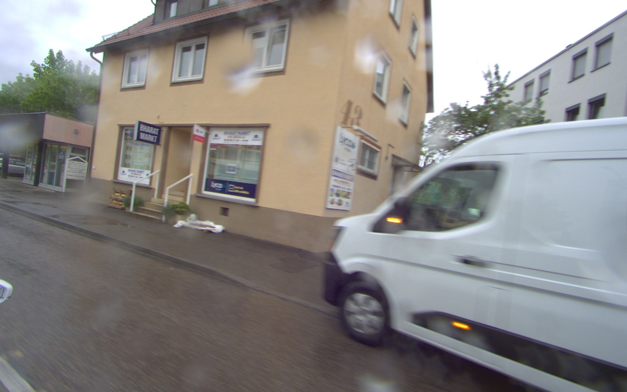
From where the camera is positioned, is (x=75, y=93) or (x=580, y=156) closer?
(x=580, y=156)

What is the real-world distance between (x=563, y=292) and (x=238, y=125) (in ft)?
31.2

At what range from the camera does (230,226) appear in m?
10.5

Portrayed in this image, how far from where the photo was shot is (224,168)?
11.5 m

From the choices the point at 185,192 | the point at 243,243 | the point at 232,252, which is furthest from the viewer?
the point at 185,192

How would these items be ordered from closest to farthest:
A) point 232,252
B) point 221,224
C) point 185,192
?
1. point 232,252
2. point 221,224
3. point 185,192

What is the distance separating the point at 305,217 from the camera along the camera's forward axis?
897 centimetres

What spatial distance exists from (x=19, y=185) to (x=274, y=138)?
2220cm

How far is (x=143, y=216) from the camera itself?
441 inches

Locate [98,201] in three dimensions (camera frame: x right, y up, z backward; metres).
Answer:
(-9.96, 0.17, -14.84)

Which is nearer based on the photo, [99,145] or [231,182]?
[231,182]

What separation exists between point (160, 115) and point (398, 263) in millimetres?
12199

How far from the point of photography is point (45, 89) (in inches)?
1204

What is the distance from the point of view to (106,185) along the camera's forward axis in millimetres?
14571

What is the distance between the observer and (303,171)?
9.11 meters

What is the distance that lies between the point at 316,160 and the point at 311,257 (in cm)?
255

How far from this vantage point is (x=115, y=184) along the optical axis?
14231mm

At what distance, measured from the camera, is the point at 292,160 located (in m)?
9.30

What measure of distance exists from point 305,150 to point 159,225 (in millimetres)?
5380

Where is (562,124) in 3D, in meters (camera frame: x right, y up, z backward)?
(2.07, 0.65, -2.70)

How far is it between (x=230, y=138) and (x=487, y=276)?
31.2 ft

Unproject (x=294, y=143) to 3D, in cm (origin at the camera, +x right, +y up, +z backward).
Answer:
(-59, 169, -930)

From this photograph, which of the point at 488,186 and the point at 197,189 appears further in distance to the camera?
the point at 197,189
